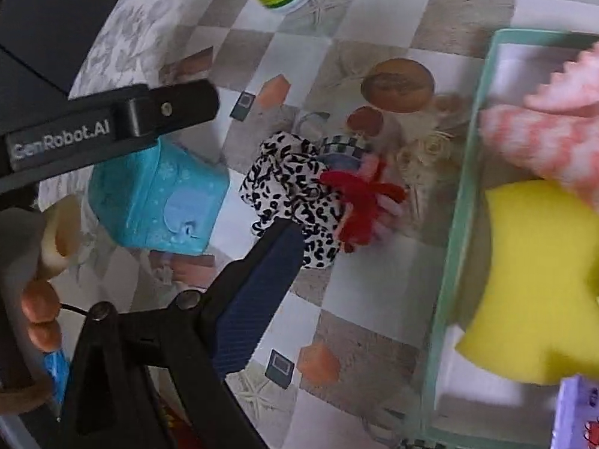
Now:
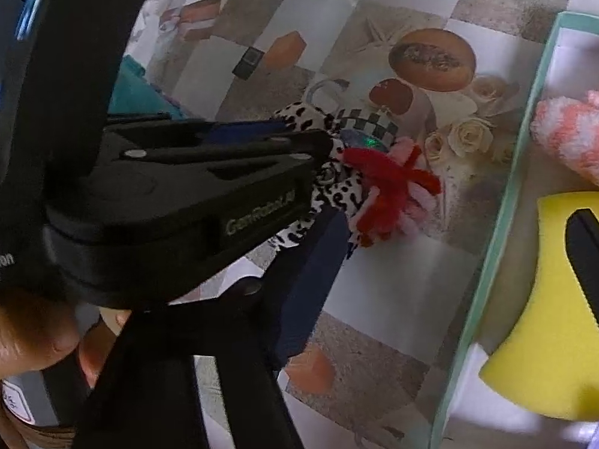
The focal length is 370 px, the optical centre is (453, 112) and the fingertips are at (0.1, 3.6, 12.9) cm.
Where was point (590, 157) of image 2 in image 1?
[525, 152]
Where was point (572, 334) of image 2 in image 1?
[531, 307]
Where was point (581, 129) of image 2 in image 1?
[515, 128]
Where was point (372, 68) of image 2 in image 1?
[347, 99]
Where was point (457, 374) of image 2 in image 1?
[437, 353]
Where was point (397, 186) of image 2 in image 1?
[368, 198]
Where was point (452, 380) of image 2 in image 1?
[433, 358]
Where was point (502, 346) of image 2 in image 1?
[472, 324]
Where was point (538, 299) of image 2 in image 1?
[497, 280]
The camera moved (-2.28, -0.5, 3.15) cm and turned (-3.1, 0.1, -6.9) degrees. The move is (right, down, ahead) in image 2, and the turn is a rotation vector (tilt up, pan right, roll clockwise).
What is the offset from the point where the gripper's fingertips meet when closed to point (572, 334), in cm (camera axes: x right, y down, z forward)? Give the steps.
Match in image 1: (531, 307)
Lens distortion: too large to triangulate
Estimated depth ≈ 11.8 cm
Right of the camera ≈ 4.6 cm
Down from the camera ≈ 8.5 cm
From the fingertips = (right, down, depth) - fingertips = (4.6, 8.5, 11.8) - (0.1, 3.6, 12.9) = (4.5, 4.9, -1.1) cm
Between the fingers? no
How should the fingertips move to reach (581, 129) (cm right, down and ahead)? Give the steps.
Match in image 1: (515, 128)
Lens distortion: too large to triangulate
Estimated depth ≈ 14.3 cm
Right of the camera ≈ 5.2 cm
Down from the camera ≈ 0.7 cm
From the fingertips = (right, down, depth) - fingertips = (5.2, 0.7, 14.3) - (0.1, 3.6, 12.9) = (5.1, -2.9, 1.4) cm
Between the fingers? no
